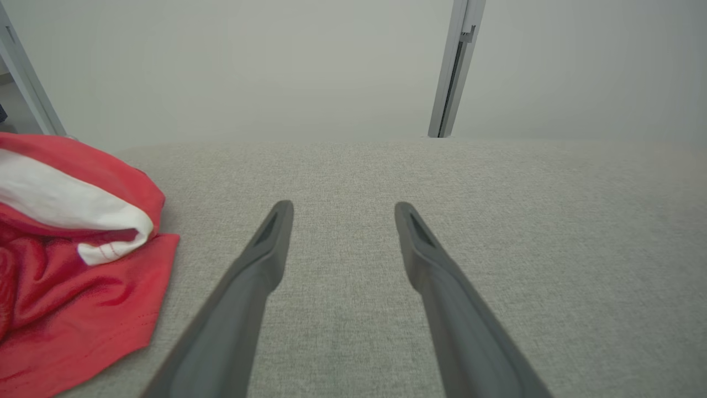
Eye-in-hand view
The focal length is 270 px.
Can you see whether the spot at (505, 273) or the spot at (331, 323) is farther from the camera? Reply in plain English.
The spot at (505, 273) sits farther back.

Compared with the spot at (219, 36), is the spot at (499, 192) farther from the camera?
no

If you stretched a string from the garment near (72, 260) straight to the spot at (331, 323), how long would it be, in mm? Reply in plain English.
Just about 171 mm.

